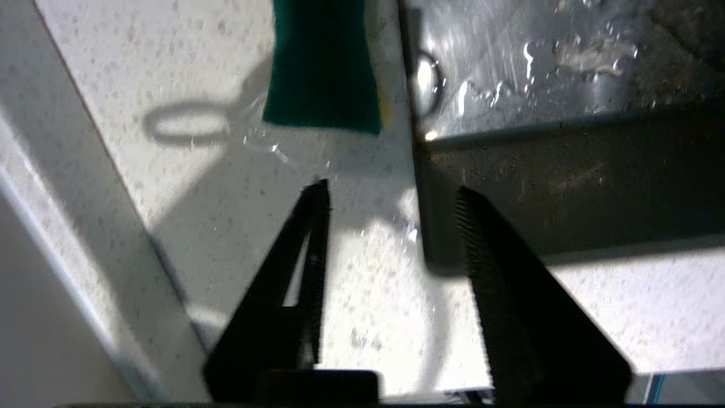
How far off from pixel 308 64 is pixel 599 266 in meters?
0.191

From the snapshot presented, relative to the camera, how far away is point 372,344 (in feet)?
0.799

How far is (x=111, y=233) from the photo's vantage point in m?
0.190

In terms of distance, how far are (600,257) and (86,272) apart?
0.273 meters

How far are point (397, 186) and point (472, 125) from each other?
0.222m

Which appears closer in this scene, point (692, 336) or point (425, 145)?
point (692, 336)

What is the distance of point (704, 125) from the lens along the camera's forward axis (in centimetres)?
36.6

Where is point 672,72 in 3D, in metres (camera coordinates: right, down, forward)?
(0.299, -0.132, 0.353)

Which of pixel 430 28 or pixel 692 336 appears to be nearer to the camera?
pixel 692 336

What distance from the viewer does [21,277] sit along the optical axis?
0.158m

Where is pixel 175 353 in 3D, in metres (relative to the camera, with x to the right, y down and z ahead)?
(-0.112, 0.087, 0.225)

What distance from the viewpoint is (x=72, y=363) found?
0.573 ft

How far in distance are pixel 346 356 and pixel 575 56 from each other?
339mm

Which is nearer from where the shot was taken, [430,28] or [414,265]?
[414,265]

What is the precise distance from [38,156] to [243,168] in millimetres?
84

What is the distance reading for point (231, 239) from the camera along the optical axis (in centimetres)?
21.6

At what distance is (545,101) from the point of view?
36.9 centimetres

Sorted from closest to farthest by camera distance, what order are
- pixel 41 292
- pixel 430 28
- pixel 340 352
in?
pixel 41 292
pixel 340 352
pixel 430 28

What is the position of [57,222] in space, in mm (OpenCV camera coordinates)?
(-136, 6, 166)

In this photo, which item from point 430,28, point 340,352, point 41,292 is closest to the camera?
point 41,292

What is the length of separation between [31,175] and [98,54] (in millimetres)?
63

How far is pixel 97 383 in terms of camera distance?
186 mm

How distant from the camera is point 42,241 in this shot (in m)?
0.168
